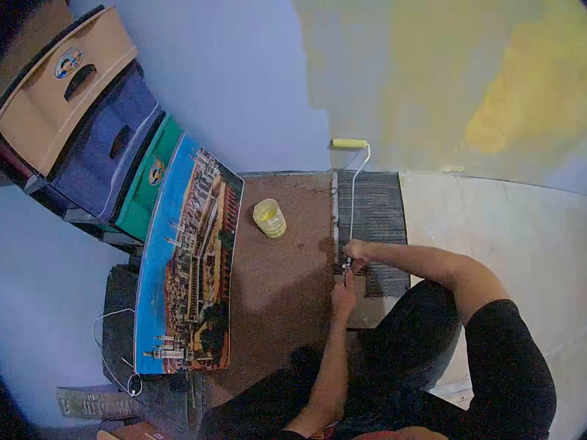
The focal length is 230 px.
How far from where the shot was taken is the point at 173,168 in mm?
616

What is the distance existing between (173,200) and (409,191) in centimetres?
84.8

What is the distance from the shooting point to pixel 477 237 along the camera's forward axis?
715 mm

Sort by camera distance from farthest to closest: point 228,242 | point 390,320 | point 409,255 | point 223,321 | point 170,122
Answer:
point 228,242
point 223,321
point 170,122
point 390,320
point 409,255

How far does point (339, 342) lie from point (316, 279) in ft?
0.95

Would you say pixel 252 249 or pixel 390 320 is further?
pixel 252 249

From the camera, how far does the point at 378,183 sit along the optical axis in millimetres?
854

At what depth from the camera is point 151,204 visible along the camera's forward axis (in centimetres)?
54.1

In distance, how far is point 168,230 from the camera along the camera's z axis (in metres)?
0.57

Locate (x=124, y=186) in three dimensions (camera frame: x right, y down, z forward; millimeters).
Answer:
(-448, -86, 467)

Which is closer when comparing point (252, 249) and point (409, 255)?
point (409, 255)

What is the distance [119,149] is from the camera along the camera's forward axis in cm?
43.3

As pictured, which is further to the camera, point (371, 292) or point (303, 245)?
point (303, 245)

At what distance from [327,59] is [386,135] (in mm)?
358

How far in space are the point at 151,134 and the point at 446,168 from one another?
1101 mm

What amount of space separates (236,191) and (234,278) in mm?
350

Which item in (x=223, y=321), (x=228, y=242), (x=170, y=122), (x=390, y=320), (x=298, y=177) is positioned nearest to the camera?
(x=390, y=320)

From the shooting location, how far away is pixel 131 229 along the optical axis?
478 millimetres

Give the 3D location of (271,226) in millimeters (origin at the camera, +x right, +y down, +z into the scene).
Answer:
(-71, 21, 738)

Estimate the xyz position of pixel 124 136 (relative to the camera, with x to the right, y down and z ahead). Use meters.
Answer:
(-0.455, -0.217, 0.444)

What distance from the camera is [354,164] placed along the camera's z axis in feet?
2.77

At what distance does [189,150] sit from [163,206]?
225 mm

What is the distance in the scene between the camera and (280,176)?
93.0cm
